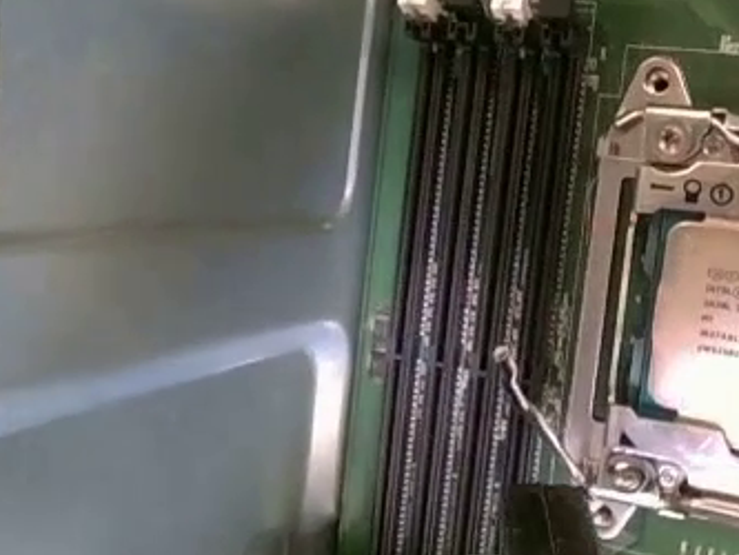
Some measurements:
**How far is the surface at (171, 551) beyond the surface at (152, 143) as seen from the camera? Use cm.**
2.8 centimeters

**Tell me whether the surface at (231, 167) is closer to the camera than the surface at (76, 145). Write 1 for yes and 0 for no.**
0

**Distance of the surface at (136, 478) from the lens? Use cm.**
15.7 centimeters

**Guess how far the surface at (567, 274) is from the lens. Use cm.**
18.4 centimeters

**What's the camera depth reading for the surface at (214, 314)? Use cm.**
16.4 centimeters

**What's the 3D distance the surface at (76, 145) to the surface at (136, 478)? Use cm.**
6.0 centimeters

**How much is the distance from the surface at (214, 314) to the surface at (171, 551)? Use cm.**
4.5 centimeters

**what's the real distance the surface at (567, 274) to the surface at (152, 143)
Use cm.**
8.9 centimeters

